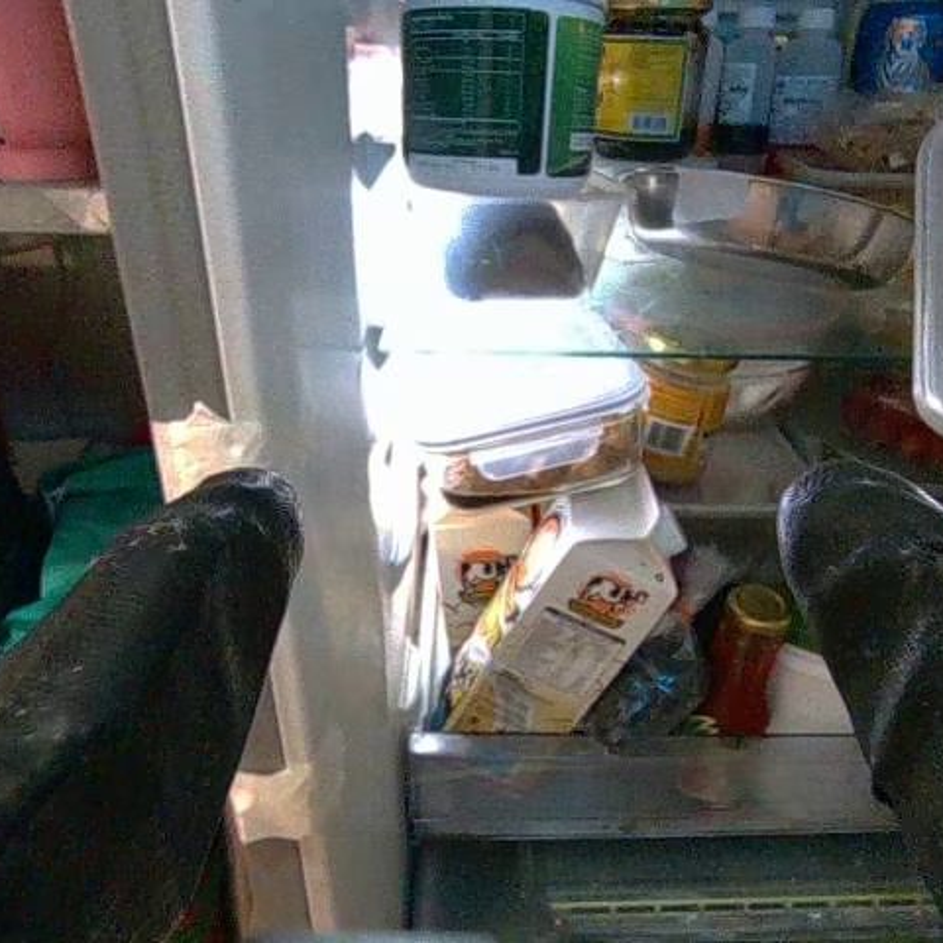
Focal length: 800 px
the milk carton @ (586, 590) - width: 8.4cm.
depth to the crisper drawer @ (478, 786): 49.4cm.
width (the red-lidded jar @ (753, 629)): 3.6cm.
depth of the milk carton @ (586, 590): 43.4cm.
